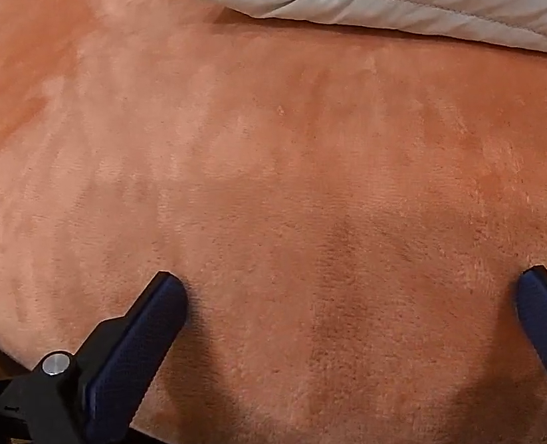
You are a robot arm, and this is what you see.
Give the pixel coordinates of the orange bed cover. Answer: (280, 180)
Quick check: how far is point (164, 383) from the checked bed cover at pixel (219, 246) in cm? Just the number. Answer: Not in view
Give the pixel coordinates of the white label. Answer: No white label visible
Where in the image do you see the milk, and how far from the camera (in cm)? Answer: Milk not found
